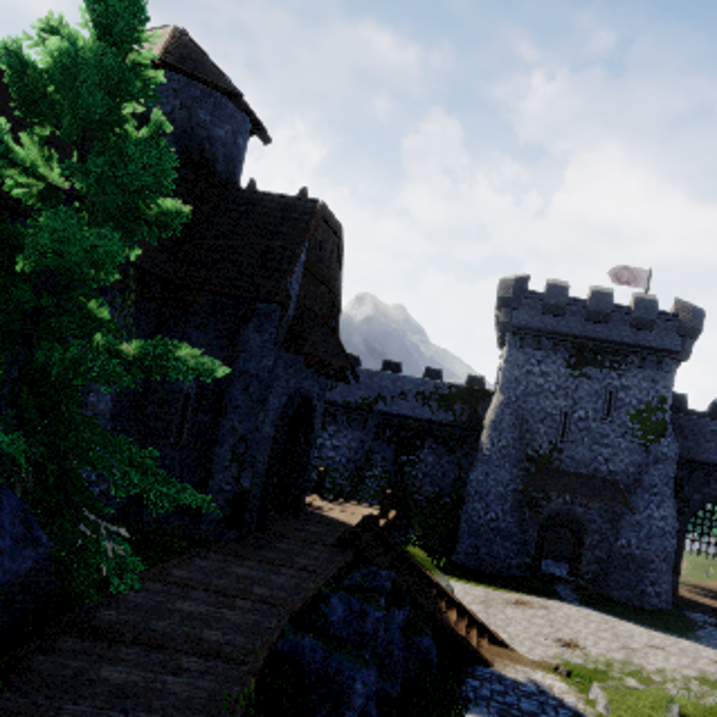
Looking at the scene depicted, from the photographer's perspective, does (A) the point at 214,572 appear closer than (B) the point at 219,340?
Yes

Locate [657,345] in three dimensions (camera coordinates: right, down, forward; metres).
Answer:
(17.30, -0.79, 40.24)

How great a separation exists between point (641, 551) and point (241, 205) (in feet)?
101

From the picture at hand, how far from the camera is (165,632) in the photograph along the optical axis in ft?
35.6

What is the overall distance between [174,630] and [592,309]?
34.4 metres

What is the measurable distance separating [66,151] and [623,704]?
16.8 meters

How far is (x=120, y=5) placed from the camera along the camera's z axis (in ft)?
29.5

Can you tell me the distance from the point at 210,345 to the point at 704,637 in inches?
1144

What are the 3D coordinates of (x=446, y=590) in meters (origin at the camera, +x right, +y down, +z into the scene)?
(2.65, 6.79, 21.15)

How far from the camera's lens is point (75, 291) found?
10.1m

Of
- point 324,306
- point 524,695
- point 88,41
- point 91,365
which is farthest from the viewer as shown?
point 324,306

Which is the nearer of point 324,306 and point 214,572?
point 214,572

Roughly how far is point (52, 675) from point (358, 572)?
8.23m

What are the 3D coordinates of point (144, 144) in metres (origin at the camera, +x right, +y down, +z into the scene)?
(-2.45, -2.49, 8.53)

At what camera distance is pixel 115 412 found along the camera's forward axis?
56.2 feet

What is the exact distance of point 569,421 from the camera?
41128 millimetres

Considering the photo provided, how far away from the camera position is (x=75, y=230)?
8.03 metres

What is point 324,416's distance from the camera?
47020 millimetres

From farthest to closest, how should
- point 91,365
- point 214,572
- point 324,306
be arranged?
point 324,306 → point 214,572 → point 91,365

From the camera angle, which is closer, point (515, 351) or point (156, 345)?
point (156, 345)

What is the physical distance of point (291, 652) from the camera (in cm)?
1176

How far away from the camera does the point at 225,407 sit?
1797cm

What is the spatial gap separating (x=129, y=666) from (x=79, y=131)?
6.78m
